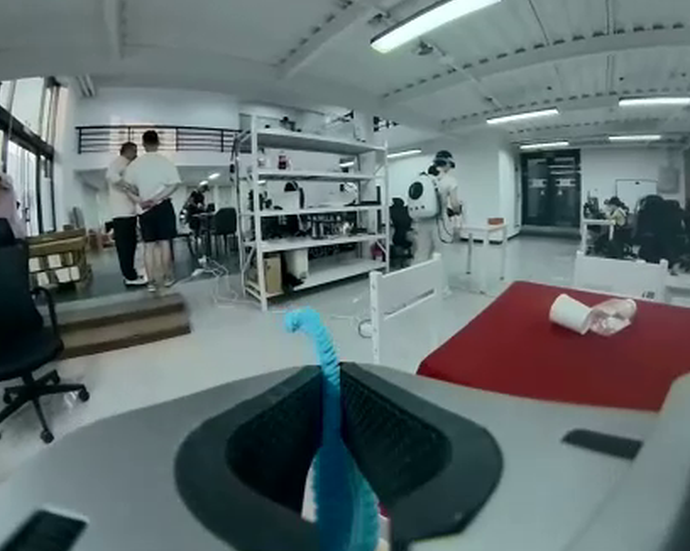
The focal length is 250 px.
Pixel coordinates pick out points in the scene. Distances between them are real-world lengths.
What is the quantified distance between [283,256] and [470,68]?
11.288ft

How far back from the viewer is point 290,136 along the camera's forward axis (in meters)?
2.335

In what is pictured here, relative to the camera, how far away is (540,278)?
3174mm

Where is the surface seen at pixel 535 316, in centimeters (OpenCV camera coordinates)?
(44.5, 10.8, 53.3)

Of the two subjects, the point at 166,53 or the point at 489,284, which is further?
the point at 489,284

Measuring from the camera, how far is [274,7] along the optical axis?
56.11 inches

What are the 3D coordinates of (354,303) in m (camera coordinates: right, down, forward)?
(0.100, 0.299, 2.721)

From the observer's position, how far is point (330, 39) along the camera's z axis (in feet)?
5.850

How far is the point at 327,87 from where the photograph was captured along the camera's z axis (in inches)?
117.04

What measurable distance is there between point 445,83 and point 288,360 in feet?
12.605

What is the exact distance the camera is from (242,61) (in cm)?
219.2

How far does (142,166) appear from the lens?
1.904 m

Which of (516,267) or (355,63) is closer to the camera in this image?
(355,63)

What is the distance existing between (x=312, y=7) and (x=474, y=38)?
5.818 ft

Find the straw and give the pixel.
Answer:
[335,477]

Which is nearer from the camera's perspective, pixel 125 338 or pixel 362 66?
pixel 125 338

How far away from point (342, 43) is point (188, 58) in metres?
1.716

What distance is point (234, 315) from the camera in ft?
7.873
